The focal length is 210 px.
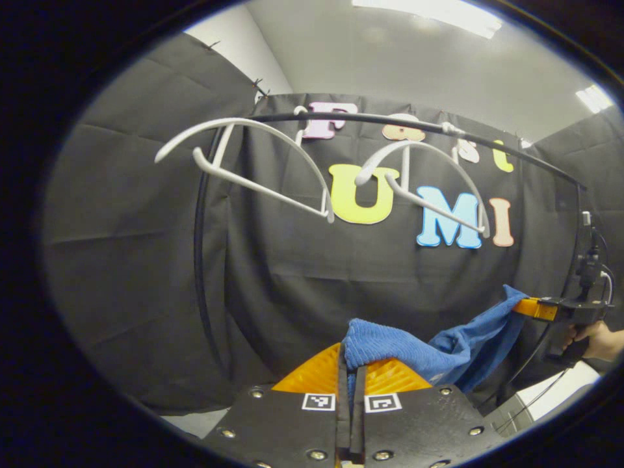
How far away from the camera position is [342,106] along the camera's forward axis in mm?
937

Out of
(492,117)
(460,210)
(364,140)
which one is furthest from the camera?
(492,117)

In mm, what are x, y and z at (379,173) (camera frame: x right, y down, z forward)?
(273, -287, 790)

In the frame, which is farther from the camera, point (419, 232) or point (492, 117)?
point (492, 117)

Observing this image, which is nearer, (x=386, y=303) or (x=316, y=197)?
(x=386, y=303)

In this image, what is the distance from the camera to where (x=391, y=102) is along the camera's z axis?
858 mm

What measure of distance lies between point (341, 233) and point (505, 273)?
731 millimetres

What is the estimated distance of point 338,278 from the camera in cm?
77.5

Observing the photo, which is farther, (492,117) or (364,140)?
(492,117)

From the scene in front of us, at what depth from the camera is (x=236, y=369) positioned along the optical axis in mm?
855

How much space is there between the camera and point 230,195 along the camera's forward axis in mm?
945

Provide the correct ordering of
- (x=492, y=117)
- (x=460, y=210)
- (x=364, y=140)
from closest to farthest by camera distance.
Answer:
(x=460, y=210), (x=364, y=140), (x=492, y=117)

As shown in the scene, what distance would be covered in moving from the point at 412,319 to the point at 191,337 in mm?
960

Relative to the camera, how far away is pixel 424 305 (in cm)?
65.2

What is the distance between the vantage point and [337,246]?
2.628 feet

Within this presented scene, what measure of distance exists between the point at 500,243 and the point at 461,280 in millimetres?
263

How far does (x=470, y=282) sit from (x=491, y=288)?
11.5 cm

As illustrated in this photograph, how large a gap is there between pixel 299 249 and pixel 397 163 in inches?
23.32

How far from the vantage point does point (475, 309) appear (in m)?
0.572

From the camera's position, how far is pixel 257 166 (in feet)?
2.907

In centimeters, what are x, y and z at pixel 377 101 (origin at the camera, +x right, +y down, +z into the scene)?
(32.1, -82.4, 87.4)

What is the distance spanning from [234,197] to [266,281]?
0.461 metres

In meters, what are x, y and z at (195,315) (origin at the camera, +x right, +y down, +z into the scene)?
(-0.546, 0.408, 0.774)
